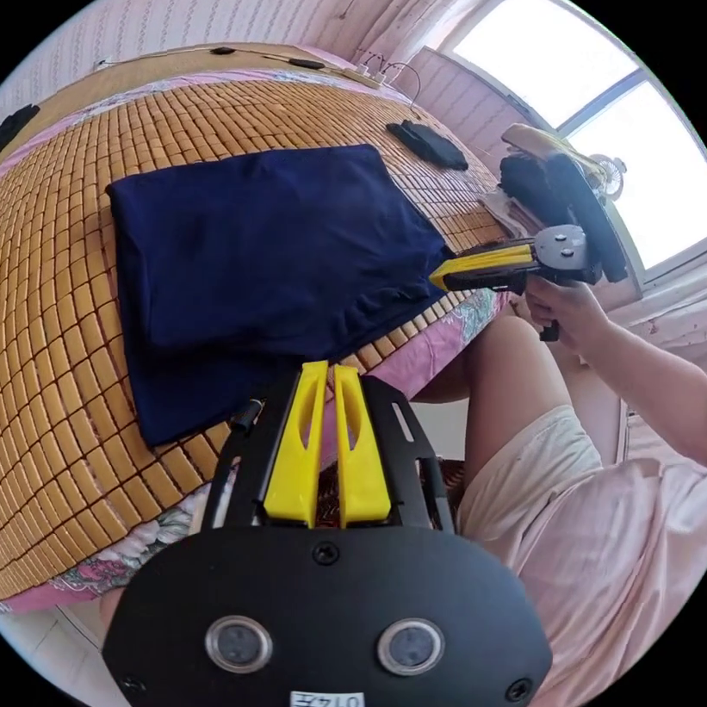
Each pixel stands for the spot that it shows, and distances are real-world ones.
distance from the point at x=157, y=220 to the point at x=371, y=213? Roughly is fine. About 37 cm
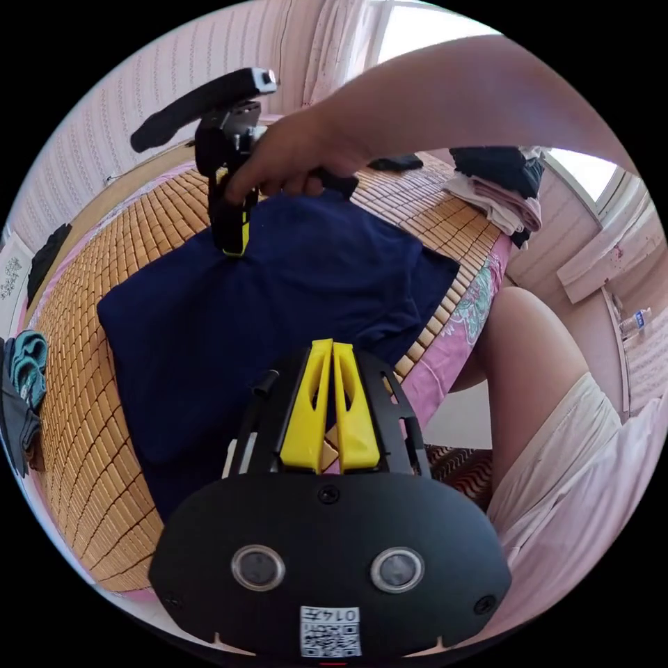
distance from the point at x=462, y=349 to the point at x=343, y=277? Roughly is fine. About 25 cm
